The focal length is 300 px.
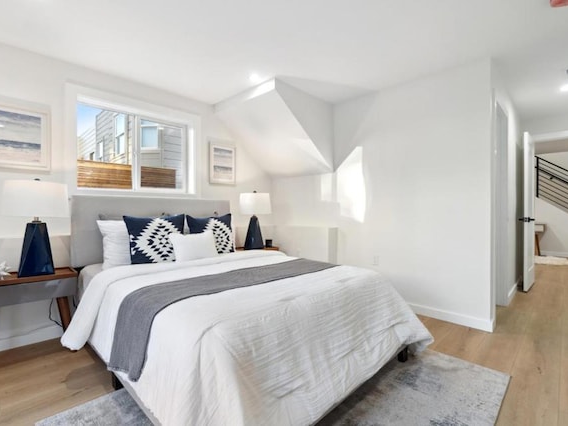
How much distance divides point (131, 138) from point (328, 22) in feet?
7.92

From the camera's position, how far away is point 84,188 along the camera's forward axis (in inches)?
117

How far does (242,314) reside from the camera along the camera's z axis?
4.52 ft

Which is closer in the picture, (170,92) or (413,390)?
(413,390)

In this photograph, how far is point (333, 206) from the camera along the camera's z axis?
4.02 m

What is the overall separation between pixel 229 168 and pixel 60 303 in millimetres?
2420

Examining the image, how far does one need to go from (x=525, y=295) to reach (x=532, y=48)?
9.70 ft

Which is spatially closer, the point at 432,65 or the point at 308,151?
the point at 432,65

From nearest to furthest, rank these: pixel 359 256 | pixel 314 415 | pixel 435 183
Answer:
pixel 314 415 < pixel 435 183 < pixel 359 256

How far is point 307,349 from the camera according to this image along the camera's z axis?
4.83 feet

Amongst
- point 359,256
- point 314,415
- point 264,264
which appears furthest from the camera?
point 359,256

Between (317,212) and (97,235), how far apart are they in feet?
8.65

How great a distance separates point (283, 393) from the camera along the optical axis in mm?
1304

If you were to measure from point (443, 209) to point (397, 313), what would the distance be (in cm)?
144

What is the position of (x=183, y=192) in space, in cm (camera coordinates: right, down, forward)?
(-125, -25, 370)

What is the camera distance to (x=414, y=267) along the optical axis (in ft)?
10.7

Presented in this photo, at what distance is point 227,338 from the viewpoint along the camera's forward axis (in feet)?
4.03

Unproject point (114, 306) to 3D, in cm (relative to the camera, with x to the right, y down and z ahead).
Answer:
(-101, 56, 176)

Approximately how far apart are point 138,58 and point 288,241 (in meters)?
2.81

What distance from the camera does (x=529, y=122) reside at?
4567mm

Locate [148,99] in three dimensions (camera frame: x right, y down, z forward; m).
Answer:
(-1.51, -1.26, 3.29)

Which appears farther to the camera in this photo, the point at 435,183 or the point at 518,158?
the point at 518,158

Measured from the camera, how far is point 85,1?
6.35ft
